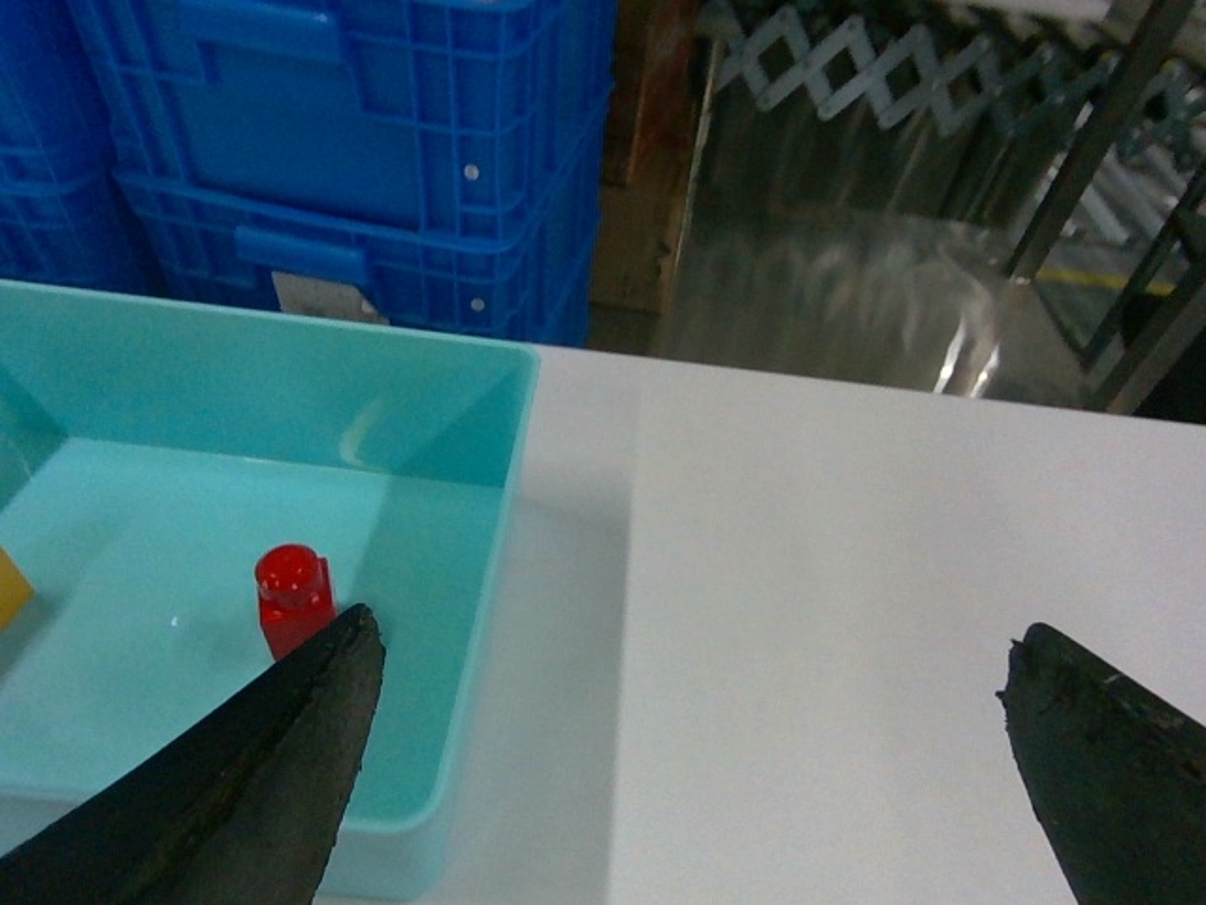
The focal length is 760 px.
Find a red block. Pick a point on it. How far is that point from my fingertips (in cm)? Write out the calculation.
Where the fingertips would meet: at (681, 642), depth ≈ 10.1 cm
Red block: at (293, 594), depth ≈ 32.5 cm
Forward = object depth - fingertip depth = 32.5 - 10.1 = 22.4 cm
Right of the fingertips ≈ -14.6 cm
Down from the fingertips ≈ 3.0 cm
Straight-line distance = √(forward² + right² + down²) = √(22.4² + (-14.6)² + 3.0²) = 26.9 cm
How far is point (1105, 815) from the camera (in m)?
0.08
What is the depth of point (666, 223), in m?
0.99
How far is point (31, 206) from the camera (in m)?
0.55
